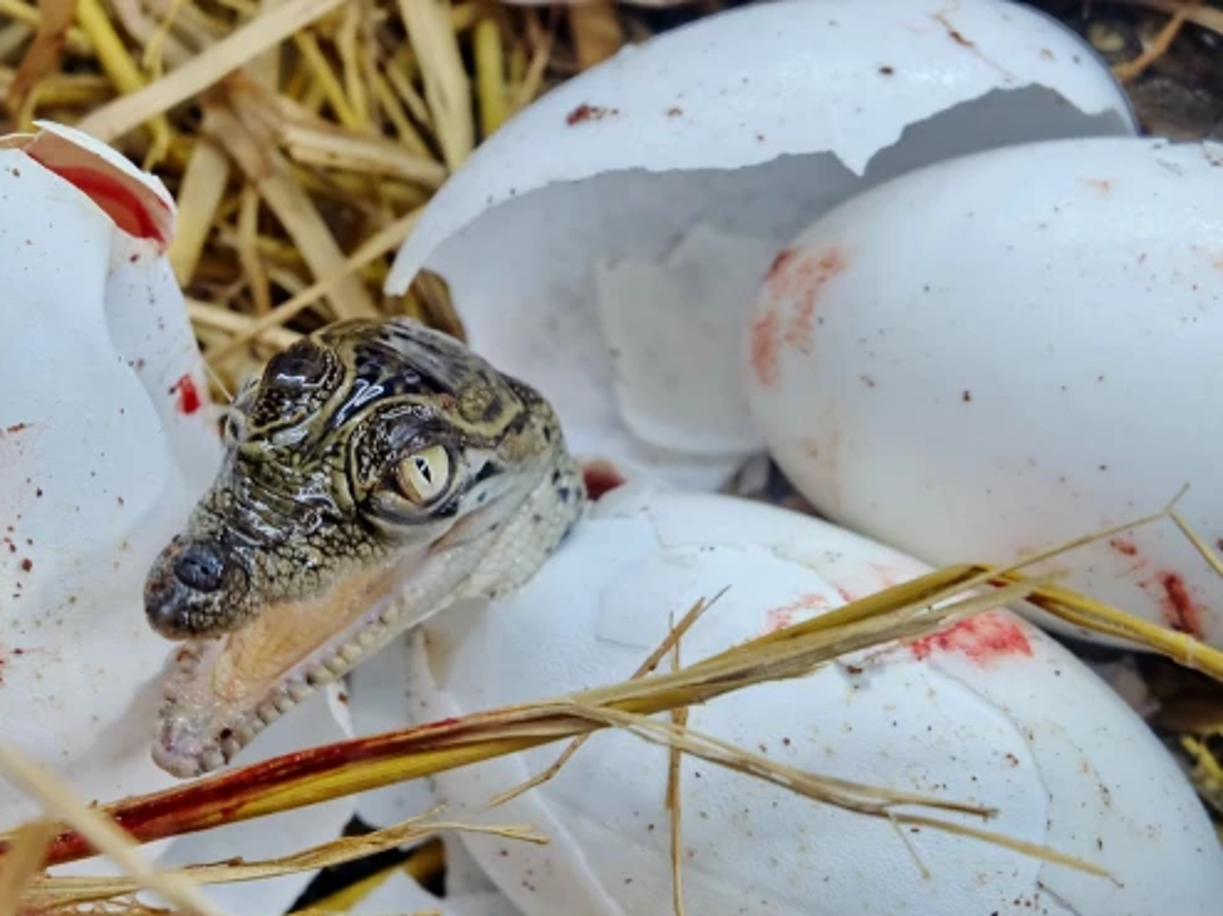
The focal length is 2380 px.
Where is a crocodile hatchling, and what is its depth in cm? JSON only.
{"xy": [350, 523], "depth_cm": 21.1}
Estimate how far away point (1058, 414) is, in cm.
22.2
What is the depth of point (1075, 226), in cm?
22.4
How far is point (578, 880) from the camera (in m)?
0.228
